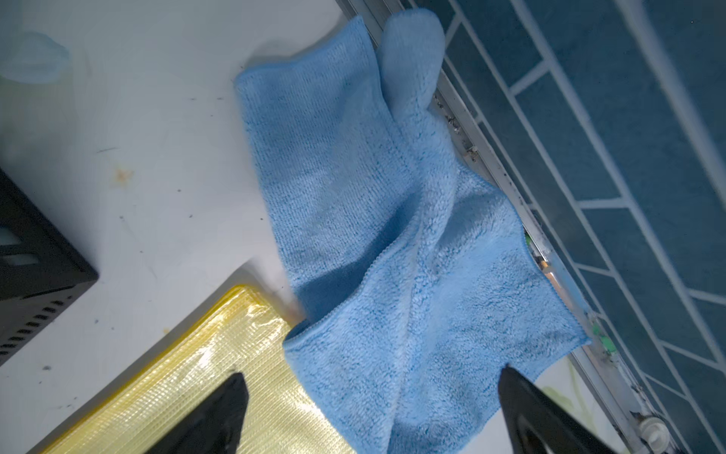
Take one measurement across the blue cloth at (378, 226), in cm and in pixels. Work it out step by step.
Actual size ≈ 30.5 cm
Opposite edges: (300, 58), (475, 433)
Size in the image = sqrt((475 - 300)^2 + (433 - 58)^2) = 414 px
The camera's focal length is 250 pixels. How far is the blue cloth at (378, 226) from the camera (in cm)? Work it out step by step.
Distance from the camera = focal length * actual size / size in the image = 250 * 30.5 / 414 = 18.4 cm
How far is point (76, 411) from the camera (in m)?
0.182
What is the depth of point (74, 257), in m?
0.168
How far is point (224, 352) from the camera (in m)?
0.186
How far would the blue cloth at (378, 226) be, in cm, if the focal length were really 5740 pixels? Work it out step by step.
Distance from the camera = focal length * actual size / size in the image = 5740 * 30.5 / 414 = 422.9 cm
